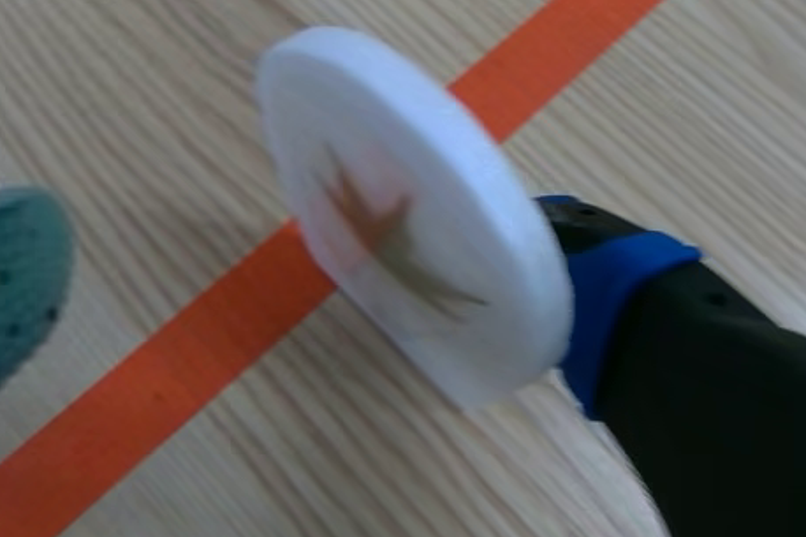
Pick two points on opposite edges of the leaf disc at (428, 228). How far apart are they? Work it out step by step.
Actual span ≈ 5.8 cm
Edges: (272, 46), (548, 368)
Span in pixels = √((548 - 272)² + (368 - 46)²) = 424 px
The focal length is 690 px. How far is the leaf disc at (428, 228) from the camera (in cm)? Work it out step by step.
Distance = focal length × actual span / span in pixels = 690 × 5.8 / 424 = 9.4 cm
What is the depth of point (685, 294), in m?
0.085
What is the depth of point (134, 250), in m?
0.161
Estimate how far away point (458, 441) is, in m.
0.145
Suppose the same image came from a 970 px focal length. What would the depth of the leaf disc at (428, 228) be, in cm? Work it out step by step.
Distance = focal length × actual span / span in pixels = 970 × 5.8 / 424 = 13.3 cm
